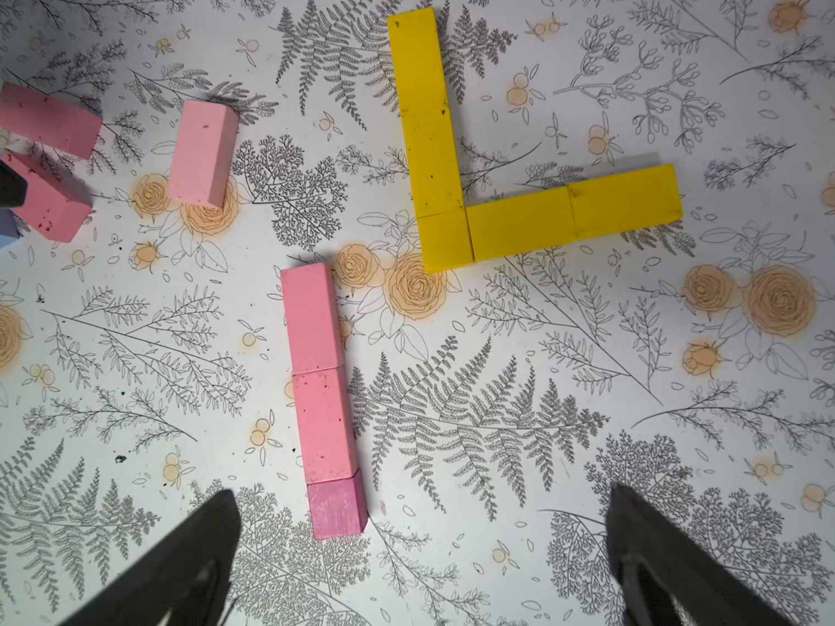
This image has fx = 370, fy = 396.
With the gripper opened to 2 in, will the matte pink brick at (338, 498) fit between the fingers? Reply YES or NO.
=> YES
